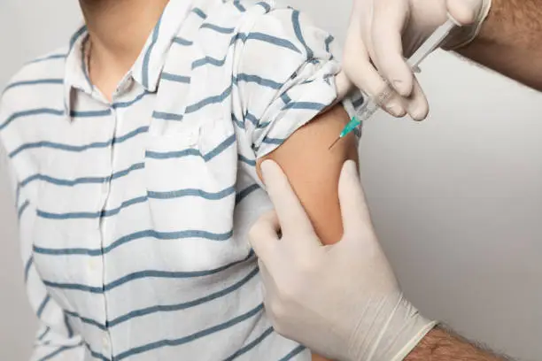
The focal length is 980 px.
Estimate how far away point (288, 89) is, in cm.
92.5
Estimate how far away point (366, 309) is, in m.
0.92
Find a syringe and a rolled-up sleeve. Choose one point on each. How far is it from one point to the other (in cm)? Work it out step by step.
Syringe: at (390, 90), depth ≈ 92.7 cm
Rolled-up sleeve: at (285, 77), depth ≈ 92.1 cm
Offset across the image ≈ 10.0 cm
Depth offset = 92.7 − 92.1 = 0.6 cm
Distance = √(offset across the image² + depth offset²) = √(10.0² + 0.6²) = 10.0 cm
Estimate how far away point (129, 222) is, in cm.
100.5
